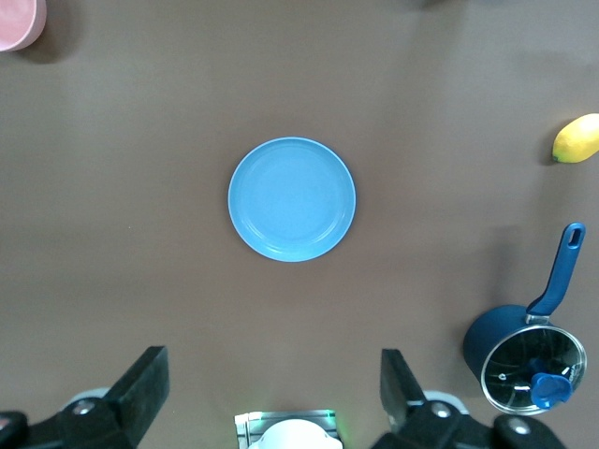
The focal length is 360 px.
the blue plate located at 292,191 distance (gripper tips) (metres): 0.435
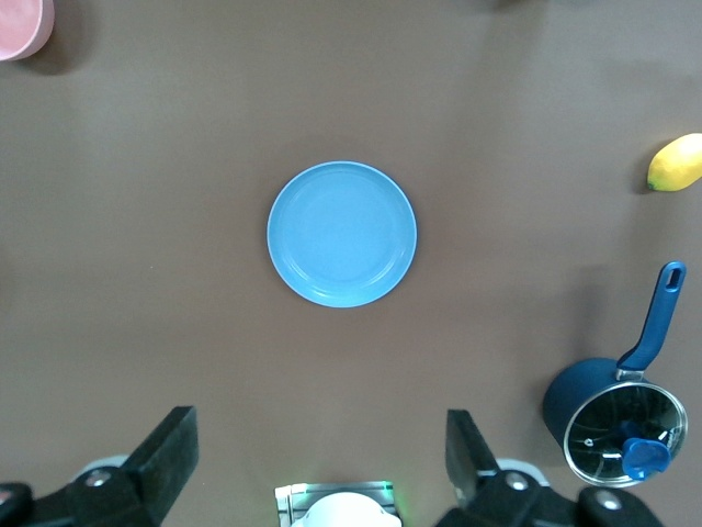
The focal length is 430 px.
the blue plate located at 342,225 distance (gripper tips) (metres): 0.435
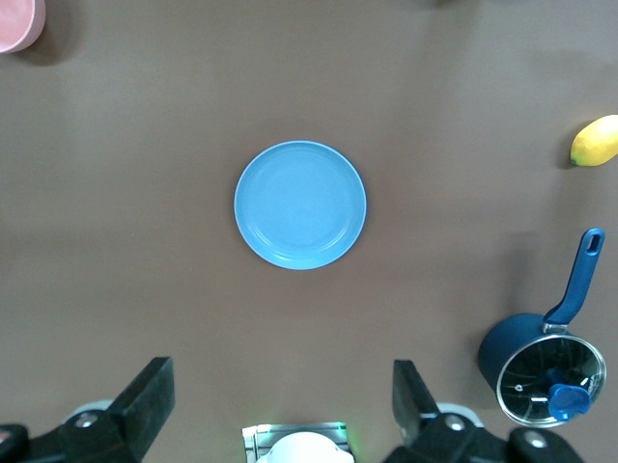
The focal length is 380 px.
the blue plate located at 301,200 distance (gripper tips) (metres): 0.433
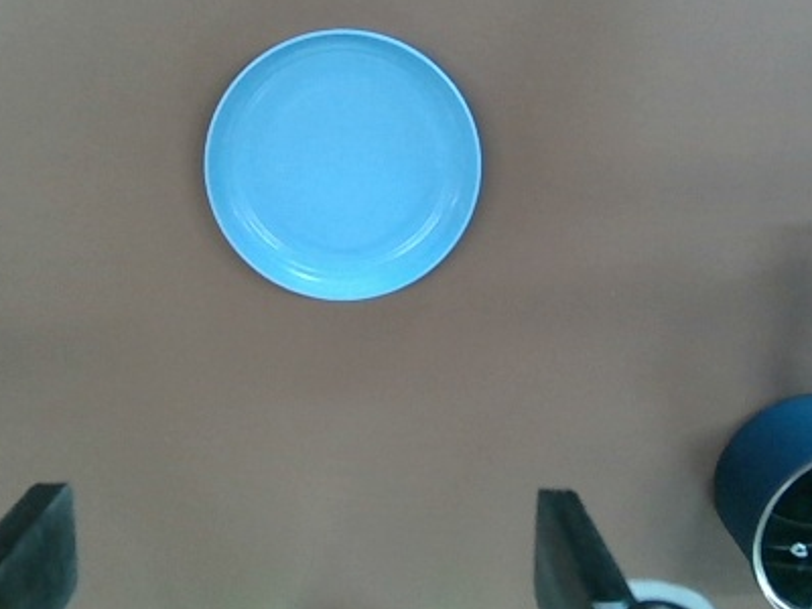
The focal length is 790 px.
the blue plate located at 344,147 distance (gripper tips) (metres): 0.435
